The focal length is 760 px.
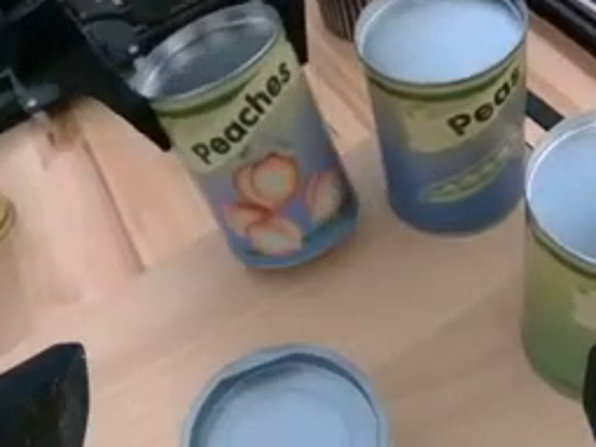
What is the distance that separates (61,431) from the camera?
0.305 feet

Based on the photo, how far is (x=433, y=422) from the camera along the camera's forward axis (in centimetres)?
30.9

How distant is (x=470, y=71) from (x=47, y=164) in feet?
1.590

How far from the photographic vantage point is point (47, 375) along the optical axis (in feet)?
0.298

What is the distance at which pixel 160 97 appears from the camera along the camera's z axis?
11.98 inches

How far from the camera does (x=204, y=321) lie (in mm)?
364

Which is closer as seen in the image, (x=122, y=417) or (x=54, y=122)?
(x=122, y=417)

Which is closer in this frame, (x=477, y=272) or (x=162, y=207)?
(x=477, y=272)

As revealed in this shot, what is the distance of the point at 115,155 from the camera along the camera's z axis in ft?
2.187

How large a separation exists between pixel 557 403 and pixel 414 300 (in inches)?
2.97

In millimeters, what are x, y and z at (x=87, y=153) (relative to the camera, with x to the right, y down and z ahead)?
(-189, -63, 678)

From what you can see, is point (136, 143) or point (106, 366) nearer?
point (106, 366)

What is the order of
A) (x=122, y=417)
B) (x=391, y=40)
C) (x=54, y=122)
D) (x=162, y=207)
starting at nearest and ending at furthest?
(x=391, y=40)
(x=122, y=417)
(x=162, y=207)
(x=54, y=122)

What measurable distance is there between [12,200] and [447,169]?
460 mm

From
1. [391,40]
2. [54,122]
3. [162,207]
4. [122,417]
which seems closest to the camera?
[391,40]

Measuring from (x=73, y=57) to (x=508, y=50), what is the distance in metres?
0.162

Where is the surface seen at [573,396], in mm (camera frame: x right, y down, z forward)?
(109, 69, 301)

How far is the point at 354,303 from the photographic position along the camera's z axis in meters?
0.352

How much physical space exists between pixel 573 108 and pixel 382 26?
0.316m

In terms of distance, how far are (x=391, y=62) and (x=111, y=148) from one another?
42.2cm

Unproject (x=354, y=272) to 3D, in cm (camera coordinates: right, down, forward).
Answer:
(2.6, 2.3, 36.2)

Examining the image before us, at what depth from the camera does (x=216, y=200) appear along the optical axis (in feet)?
1.110

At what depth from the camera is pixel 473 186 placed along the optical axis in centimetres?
33.5
